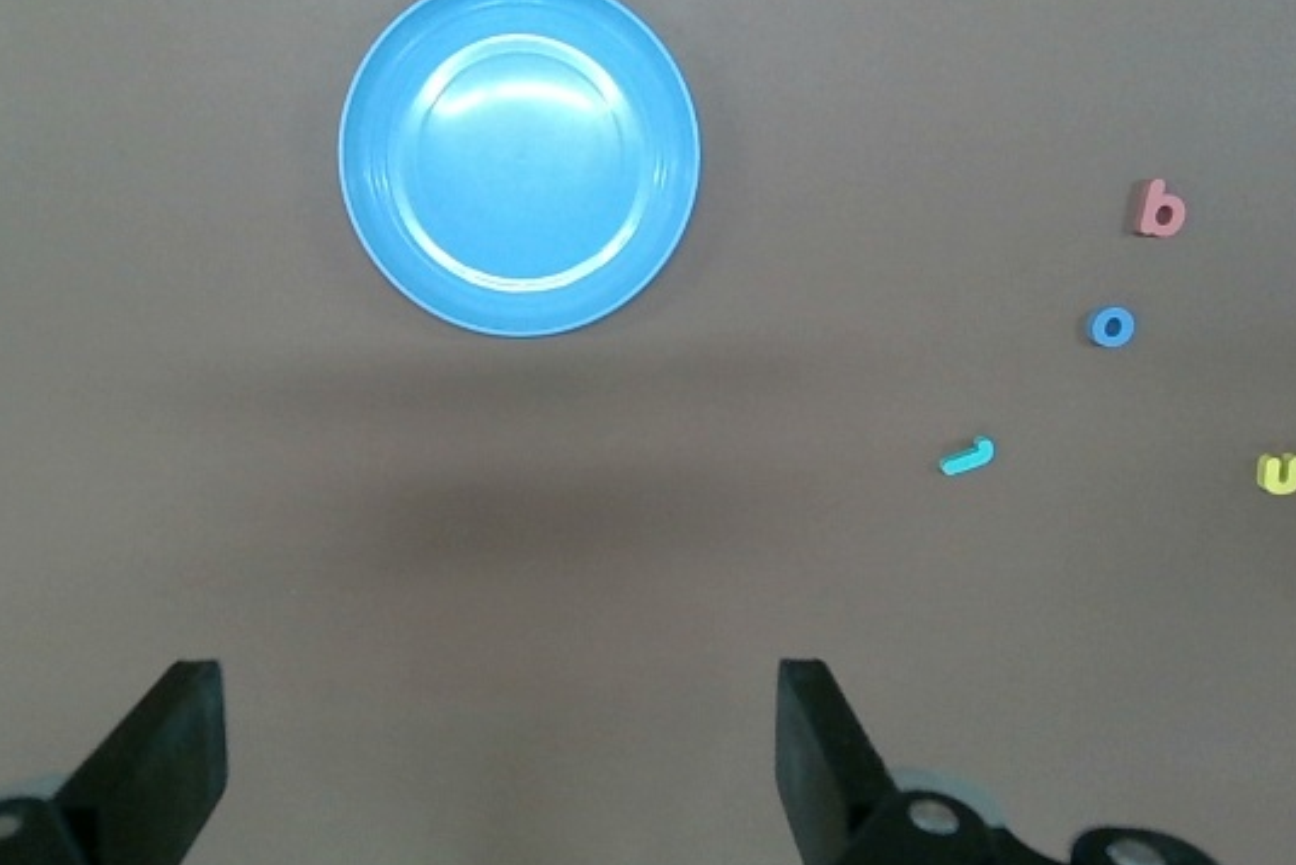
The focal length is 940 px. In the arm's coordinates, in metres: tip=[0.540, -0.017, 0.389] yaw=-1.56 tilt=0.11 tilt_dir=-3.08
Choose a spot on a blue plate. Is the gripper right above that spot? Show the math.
Blue plate: at (519, 139)
Going straight down, the gripper lands at: (540, 304)
Gap right in the picture ≈ -0.010 m
Gap up in the picture ≈ 0.092 m
Picture right, in the arm's axes = (cos(yaw), sin(yaw)) = (cos(-1.56), sin(-1.56)) = (0.011, -1.000)
Picture up, in the arm's axes = (-sin(yaw), cos(yaw)) = (1.000, 0.011)
Move = gap right * picture right + gap up * picture up = -0.010 * (0.011, -1.000) + 0.092 * (1.000, 0.011) = (0.092, 0.011) m
Target = tip + move = (0.540, -0.017) + (0.092, 0.011) = (0.632, -0.006) m
Length of the move = sqrt(0.092^2 + 0.011^2) = 0.093 m
Lined up (within 0.02 m)? 0.093 >= 0.02, so no
